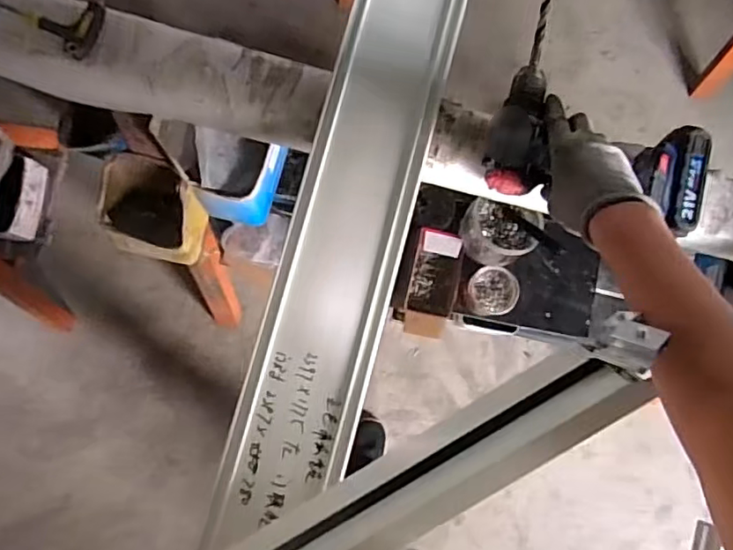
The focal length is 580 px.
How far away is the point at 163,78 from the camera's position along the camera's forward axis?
0.649m

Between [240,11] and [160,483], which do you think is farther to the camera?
[240,11]

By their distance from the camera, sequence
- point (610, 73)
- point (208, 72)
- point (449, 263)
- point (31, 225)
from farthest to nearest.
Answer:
point (610, 73), point (31, 225), point (449, 263), point (208, 72)

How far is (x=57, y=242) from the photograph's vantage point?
146.0 centimetres

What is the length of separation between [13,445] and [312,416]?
1.259m

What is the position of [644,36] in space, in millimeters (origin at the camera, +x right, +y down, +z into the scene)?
(823, -705, 1630)

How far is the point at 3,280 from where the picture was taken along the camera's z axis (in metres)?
1.248

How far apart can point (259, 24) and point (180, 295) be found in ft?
2.794

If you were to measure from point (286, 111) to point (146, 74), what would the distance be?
0.150 meters

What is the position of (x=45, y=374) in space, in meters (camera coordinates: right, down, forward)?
(-0.779, 0.245, 1.513)

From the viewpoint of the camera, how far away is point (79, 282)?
4.935ft

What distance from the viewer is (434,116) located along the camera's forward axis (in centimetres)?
62.3

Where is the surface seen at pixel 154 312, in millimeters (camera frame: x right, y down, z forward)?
(-531, 96, 1537)

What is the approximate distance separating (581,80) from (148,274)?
1335 millimetres

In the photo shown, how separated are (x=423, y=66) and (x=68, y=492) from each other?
143.2 cm

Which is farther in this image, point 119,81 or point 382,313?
point 119,81

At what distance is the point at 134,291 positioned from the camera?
1.525m

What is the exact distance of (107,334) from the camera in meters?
1.538

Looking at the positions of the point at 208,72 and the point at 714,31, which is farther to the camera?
the point at 714,31

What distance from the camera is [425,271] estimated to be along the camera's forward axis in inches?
40.01

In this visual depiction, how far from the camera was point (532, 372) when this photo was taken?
462 mm

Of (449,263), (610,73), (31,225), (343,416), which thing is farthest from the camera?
(610,73)

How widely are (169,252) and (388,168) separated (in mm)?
401
